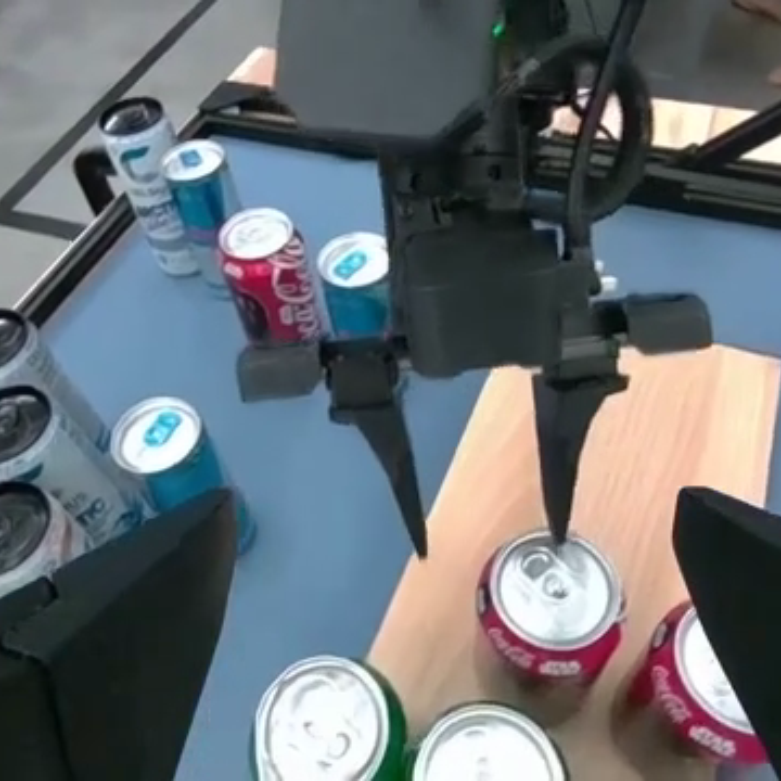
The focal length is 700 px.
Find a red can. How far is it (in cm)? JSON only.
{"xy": [549, 612], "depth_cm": 28.6}
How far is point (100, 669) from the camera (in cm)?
6.7
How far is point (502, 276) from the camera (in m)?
0.218
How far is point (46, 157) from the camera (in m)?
2.183
